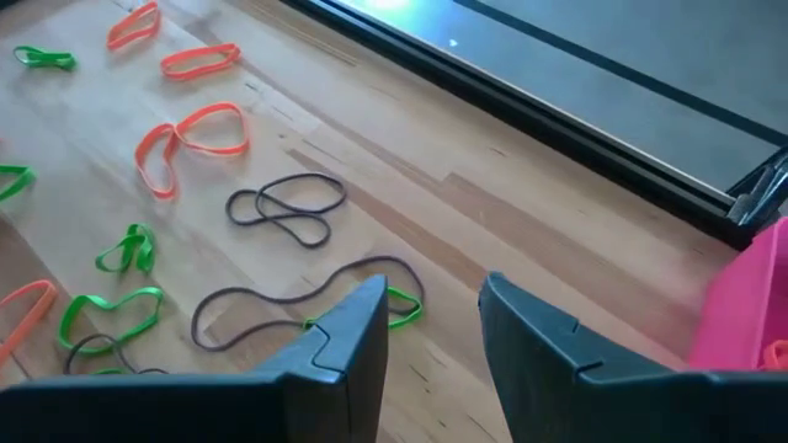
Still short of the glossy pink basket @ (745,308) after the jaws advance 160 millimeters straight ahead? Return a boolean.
False
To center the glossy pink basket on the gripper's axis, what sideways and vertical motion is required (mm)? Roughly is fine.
165 to the right, then 57 down
